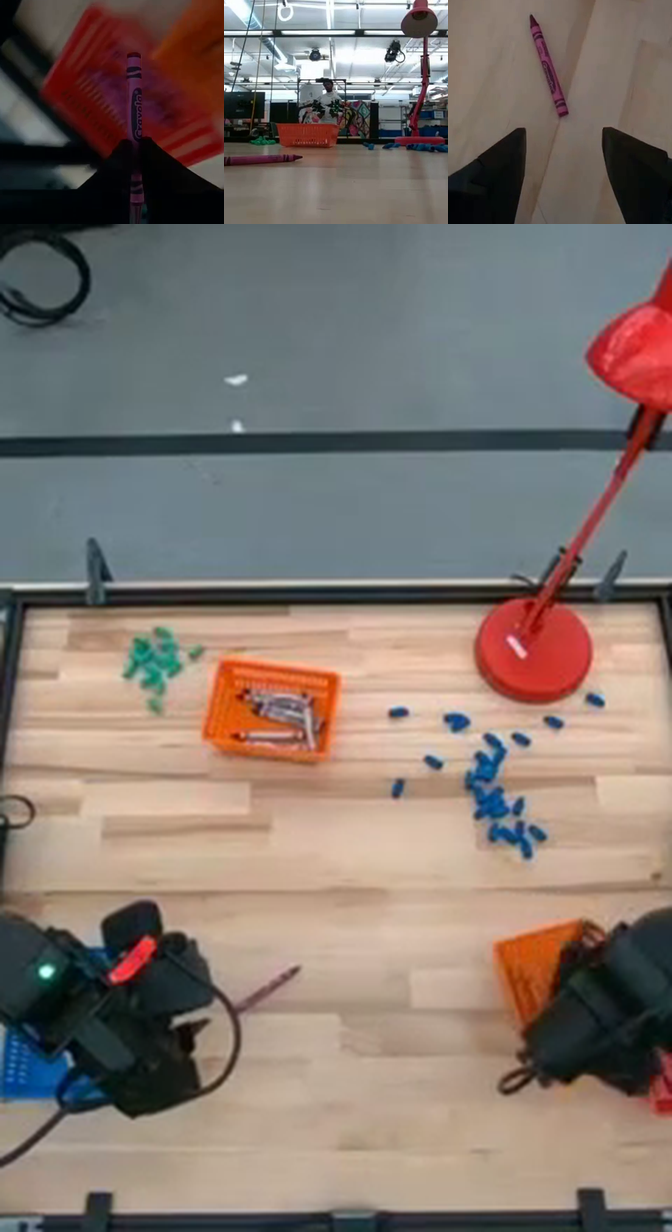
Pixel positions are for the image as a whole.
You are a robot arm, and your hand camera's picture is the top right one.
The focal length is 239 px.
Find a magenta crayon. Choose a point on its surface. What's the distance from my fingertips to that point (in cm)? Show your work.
Where the fingertips would meet: pixel (568, 140), depth ≈ 11.0 cm
Magenta crayon: pixel (548, 67), depth ≈ 19.8 cm
Forward = object depth − fingertip depth = 19.8 − 11.0 = 8.8 cm
Right of the fingertips ≈ -0.8 cm
Down from the fingertips ≈ -4.6 cm
Distance = √(forward² + right² + down²) = √(8.8² + (-0.8)² + (-4.6)²) = 10.0 cm
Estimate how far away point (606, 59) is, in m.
0.205
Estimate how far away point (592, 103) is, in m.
0.198
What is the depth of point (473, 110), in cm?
19.8
